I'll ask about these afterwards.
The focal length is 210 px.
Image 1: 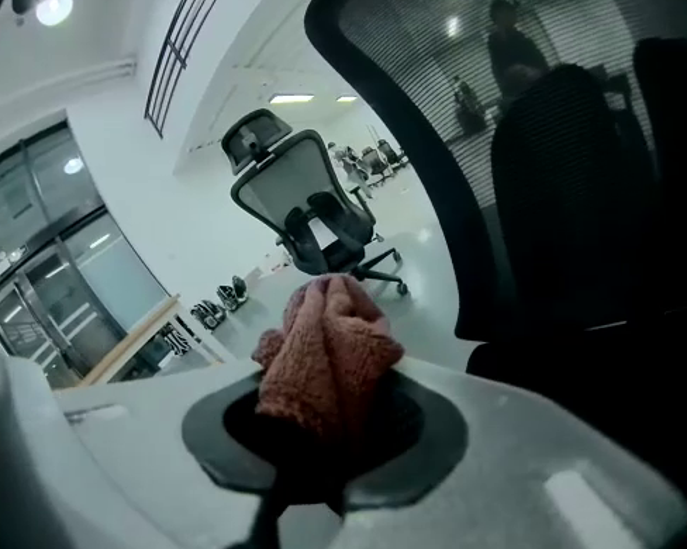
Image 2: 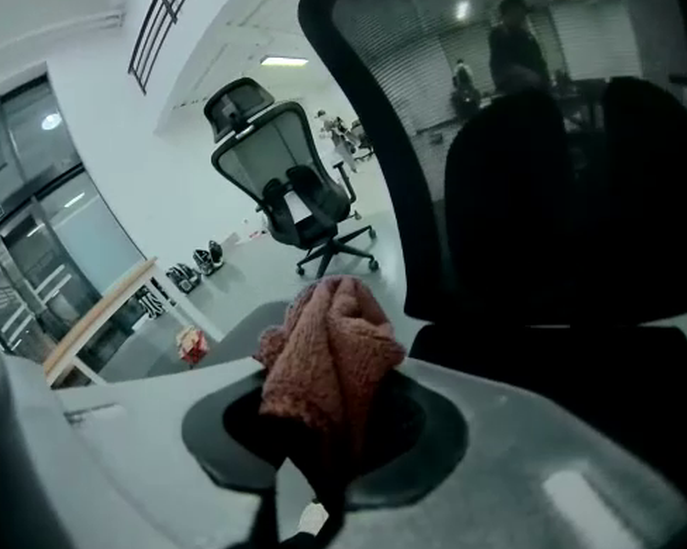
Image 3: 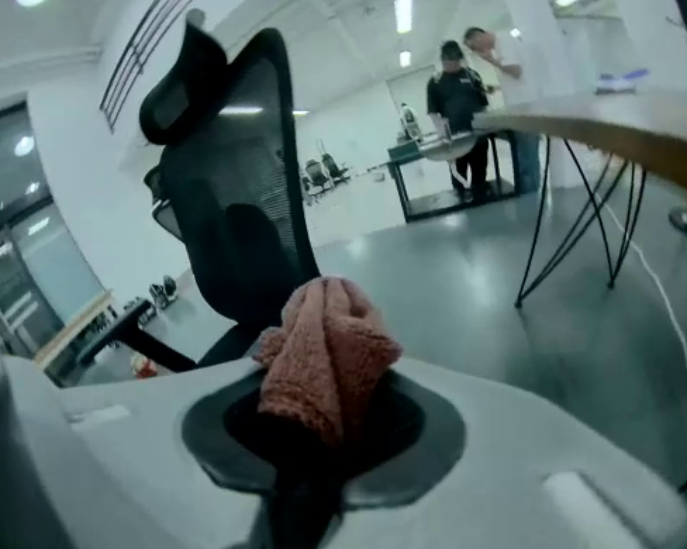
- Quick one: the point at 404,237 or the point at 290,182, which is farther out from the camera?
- For the point at 290,182 versus the point at 404,237, the deeper object is the point at 404,237.
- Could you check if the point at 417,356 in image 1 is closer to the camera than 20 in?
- No
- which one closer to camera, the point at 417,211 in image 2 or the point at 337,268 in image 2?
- Comparing the point at 417,211 in image 2 with the point at 337,268 in image 2, the nearer to the camera is the point at 417,211 in image 2.
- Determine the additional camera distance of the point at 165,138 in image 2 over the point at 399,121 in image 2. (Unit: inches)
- Compared with the point at 399,121 in image 2, the point at 165,138 in image 2 is farther from the lens by 81.4 in.
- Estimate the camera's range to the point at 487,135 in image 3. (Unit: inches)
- From the lens, the point at 487,135 in image 3 is about 50.2 in away.
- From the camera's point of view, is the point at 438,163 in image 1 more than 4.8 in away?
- Yes
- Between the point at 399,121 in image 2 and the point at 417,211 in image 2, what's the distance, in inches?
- As the crow flies, the point at 399,121 in image 2 to the point at 417,211 in image 2 is 4.1 in.
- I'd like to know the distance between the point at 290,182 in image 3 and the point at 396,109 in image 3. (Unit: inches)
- Measured in 3D, the distance from the point at 290,182 in image 3 to the point at 396,109 in image 3 is 260.3 in.
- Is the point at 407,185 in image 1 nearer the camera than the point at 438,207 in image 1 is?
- No
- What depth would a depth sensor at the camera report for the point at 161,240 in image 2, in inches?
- The z-distance from the camera to the point at 161,240 in image 2 is 96.7 in.
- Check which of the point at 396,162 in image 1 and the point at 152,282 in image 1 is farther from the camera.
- Comparing how far the point at 396,162 in image 1 and the point at 152,282 in image 1 are from the camera, the farther is the point at 396,162 in image 1.
